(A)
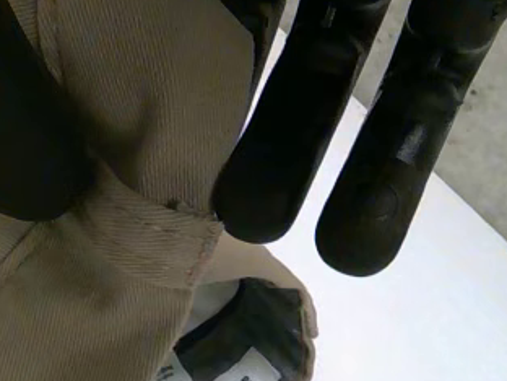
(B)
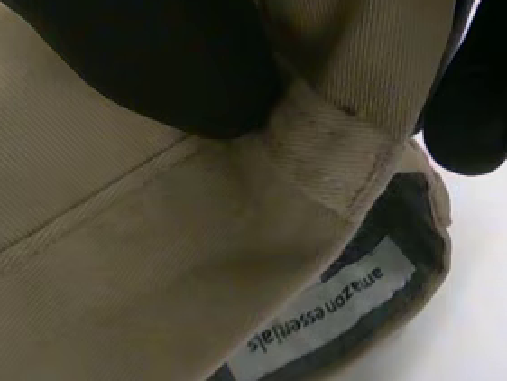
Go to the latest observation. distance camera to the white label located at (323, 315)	0.216 m
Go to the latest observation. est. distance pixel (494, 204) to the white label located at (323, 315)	0.125 m
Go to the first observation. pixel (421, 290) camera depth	0.430 m
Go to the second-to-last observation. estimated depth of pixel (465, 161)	0.666 m
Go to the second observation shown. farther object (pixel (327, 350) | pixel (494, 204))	Pixel (494, 204)
